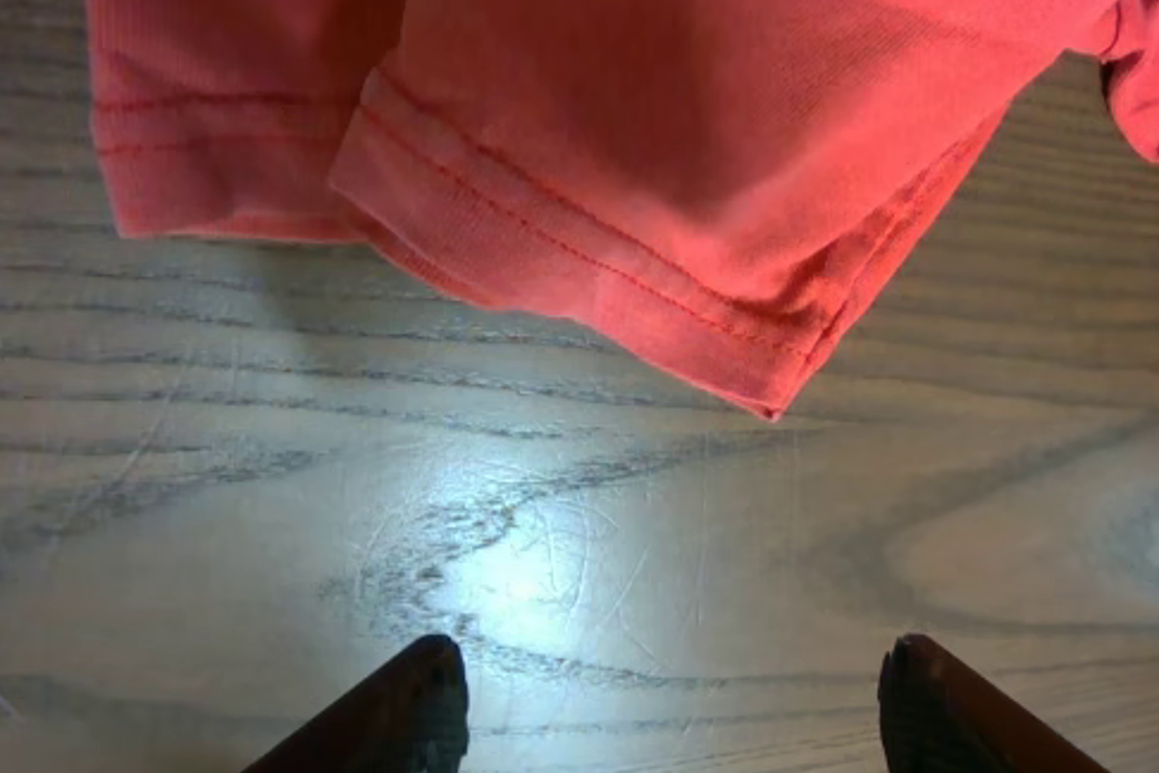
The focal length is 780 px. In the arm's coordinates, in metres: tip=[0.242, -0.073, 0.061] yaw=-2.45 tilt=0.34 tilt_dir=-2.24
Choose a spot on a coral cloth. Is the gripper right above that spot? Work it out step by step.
Coral cloth: at (649, 151)
Where the gripper would land: (555, 434)
Offset right in the image ≈ 0.013 m
Offset up in the image ≈ 0.058 m
Image right, in the arm's axes = (cos(yaw), sin(yaw)) = (cos(-2.45), sin(-2.45)) = (-0.770, -0.638)
Image up, in the arm's axes = (-sin(yaw), cos(yaw)) = (0.638, -0.770)
Move = offset right × image right + offset up × image up = 0.013 × (-0.770, -0.638) + 0.058 × (0.638, -0.770) = (0.027, -0.053) m
Target = tip + move = (0.242, -0.073) + (0.027, -0.053) = (0.269, -0.126) m
Distance to move = √(0.027² + (-0.053)²) = 0.059 m
Lined up (within 0.02 m)? 0.059 ≥ 0.02, so no
